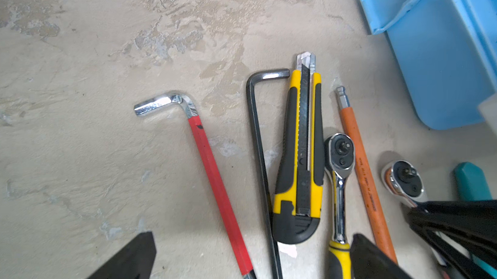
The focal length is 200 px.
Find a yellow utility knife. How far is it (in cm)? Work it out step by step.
Position in the image: (301, 169)
Endpoints: (293, 243), (311, 54)
Span in the image = sqrt((311 - 293)^2 + (243 - 54)^2) = 190 px
Physical span ≈ 16.2 cm
Distance = focal length * physical span / span in the image = 200 * 16.2 / 190 = 17.1 cm
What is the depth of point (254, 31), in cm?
21.3
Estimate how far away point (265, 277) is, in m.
0.164
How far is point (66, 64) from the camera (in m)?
0.193
